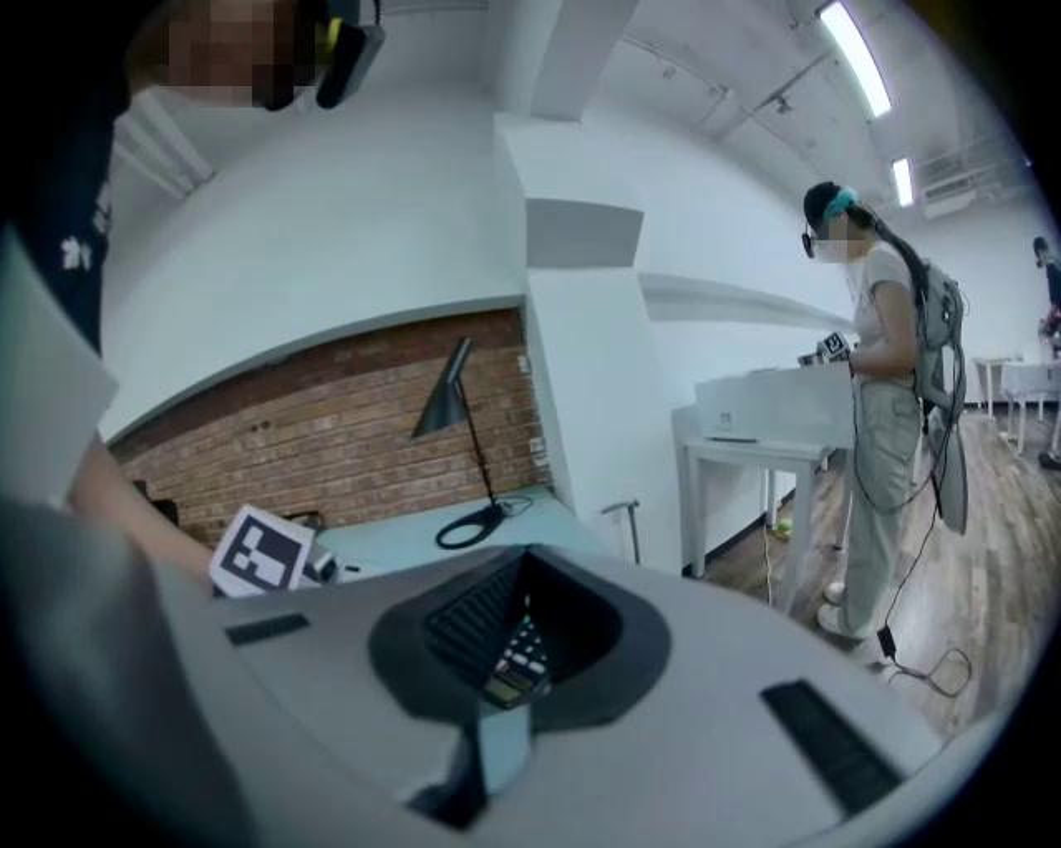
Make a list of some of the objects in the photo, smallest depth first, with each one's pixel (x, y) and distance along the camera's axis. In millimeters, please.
1. white table: [362, 550]; 557 mm
2. black desk lamp: [448, 404]; 565 mm

